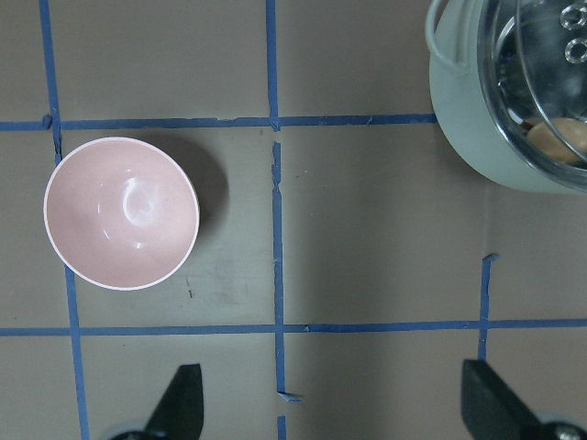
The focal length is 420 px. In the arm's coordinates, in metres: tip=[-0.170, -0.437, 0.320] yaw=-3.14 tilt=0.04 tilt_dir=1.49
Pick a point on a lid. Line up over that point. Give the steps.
Lid: pixel (551, 27)
Going straight down, the gripper lands at: (307, 231)
Offset right in the image ~ 0.234 m
Offset up in the image ~ 0.205 m
Image right, in the arm's axes = (cos(yaw), sin(yaw)) = (cos(-3.14), sin(-3.14)) = (-1.000, -0.002)
Image up, in the arm's axes = (-sin(yaw), cos(yaw)) = (0.002, -1.000)
Move = offset right * image right + offset up * image up = 0.234 * (-1.000, -0.002) + 0.205 * (0.002, -1.000) = (-0.234, -0.205) m
Target = tip + move = (-0.170, -0.437) + (-0.234, -0.205) = (-0.404, -0.642) m
Length of the move = sqrt((-0.234)**2 + (-0.205)**2) = 0.311 m
Already lined up (within 0.02 m)? 0.311 >= 0.02, so no
